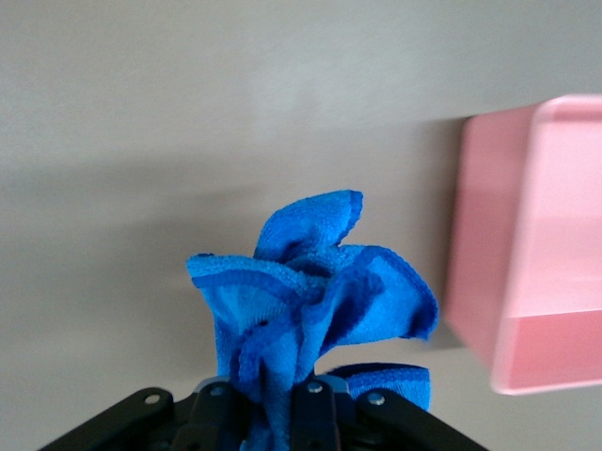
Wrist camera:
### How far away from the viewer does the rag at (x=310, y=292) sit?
5.2 in

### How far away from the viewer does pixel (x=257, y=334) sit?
5.0 in

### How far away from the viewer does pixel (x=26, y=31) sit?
10.1 in

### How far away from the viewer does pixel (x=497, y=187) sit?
11.4 in

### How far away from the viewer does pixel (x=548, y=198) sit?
13.8 in

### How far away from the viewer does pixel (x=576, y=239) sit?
14.4 in

